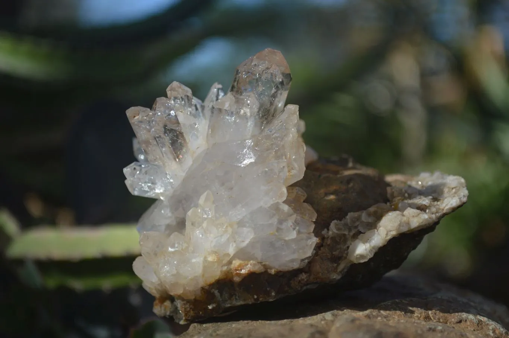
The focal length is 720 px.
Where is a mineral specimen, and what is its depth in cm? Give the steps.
Position in the image: (264, 201)
Edge pixels: (126, 179), (432, 227)
Span in the image = sqrt((432 - 126)^2 + (227 - 179)^2) = 310 px
True span ≈ 10.5 cm
Distance = focal length * true span / span in the image = 720 * 10.5 / 310 = 24.4 cm
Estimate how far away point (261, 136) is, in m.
0.244
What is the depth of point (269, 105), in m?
0.250
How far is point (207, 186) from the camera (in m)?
0.242
